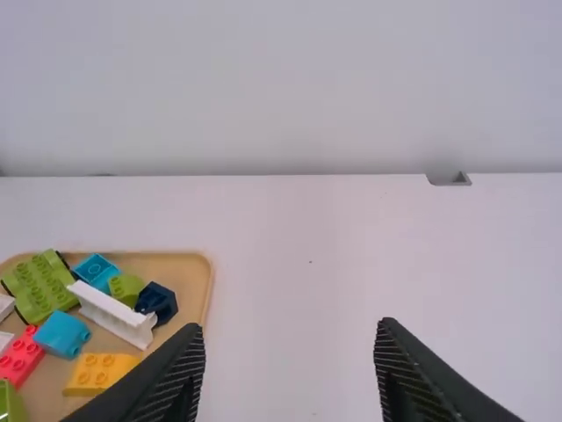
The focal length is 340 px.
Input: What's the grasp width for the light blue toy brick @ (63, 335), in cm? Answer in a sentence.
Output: The real width of the light blue toy brick @ (63, 335) is roughly 4.1 centimetres.
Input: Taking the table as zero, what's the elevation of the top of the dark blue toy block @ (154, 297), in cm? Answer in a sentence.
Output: The top of the dark blue toy block @ (154, 297) is 3.6 centimetres above the table.
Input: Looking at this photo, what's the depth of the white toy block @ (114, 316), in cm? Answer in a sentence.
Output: In this image, the depth of the white toy block @ (114, 316) is roughly 33.0 centimetres.
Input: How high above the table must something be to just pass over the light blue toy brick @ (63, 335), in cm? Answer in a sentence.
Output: Measured up from the table, the highest point of the light blue toy brick @ (63, 335) is at 3.3 centimetres.
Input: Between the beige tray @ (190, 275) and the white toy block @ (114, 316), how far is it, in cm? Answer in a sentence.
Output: The 3D distance between the white toy block @ (114, 316) and the beige tray @ (190, 275) comes to 10.0 centimetres.
